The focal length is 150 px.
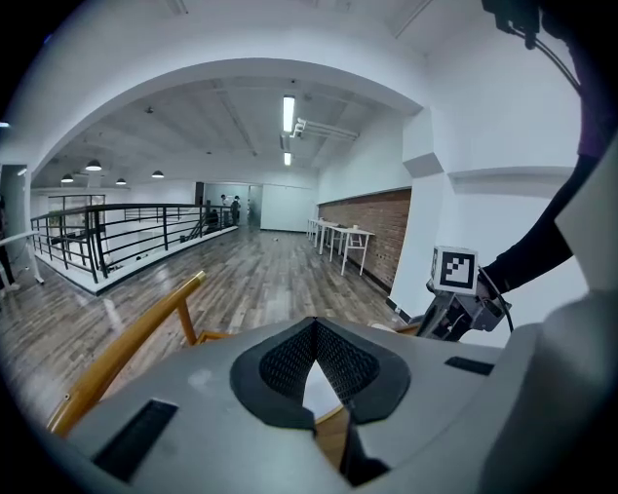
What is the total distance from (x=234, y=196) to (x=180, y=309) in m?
6.010

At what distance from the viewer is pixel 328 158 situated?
451.0 centimetres

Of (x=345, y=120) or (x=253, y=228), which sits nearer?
(x=345, y=120)

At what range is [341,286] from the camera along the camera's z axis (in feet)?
6.534

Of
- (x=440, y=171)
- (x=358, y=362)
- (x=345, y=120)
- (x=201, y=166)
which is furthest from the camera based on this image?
(x=201, y=166)

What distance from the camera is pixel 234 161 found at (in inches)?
185.42

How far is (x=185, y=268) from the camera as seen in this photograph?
190.7cm

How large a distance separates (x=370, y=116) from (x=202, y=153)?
5.708 m

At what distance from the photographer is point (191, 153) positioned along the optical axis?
13.698 ft

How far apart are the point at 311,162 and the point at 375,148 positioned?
11.850 feet

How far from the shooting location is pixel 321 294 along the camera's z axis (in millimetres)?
1748

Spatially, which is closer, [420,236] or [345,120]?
[420,236]

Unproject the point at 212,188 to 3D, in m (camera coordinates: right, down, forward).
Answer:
(-3.779, -2.272, 4.956)

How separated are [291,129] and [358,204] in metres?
2.182

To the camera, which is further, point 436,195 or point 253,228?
point 253,228

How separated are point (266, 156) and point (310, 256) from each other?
4.284 meters

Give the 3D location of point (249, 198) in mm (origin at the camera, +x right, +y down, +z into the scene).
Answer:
(-2297, -1866, 5293)

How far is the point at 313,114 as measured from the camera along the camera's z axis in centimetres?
252.1

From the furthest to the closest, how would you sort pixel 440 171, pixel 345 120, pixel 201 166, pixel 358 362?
1. pixel 201 166
2. pixel 345 120
3. pixel 440 171
4. pixel 358 362

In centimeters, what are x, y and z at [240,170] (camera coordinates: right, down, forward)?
(-255.5, -285.5, 484.6)

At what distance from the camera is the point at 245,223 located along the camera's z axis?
18.088 feet

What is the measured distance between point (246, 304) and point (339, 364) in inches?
61.40

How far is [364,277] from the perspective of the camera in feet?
7.783
